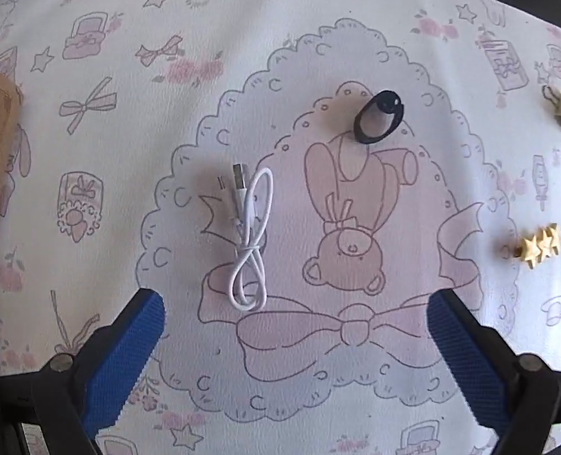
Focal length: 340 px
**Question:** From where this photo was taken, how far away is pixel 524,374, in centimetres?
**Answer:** 6.2 centimetres.

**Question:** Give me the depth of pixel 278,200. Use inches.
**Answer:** 6.7 inches.

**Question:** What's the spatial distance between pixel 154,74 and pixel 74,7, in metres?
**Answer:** 0.097 metres.

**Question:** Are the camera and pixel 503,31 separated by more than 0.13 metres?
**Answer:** Yes.

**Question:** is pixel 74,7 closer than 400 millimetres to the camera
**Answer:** Yes.

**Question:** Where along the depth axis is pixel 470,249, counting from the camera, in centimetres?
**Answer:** 17.8 centimetres.

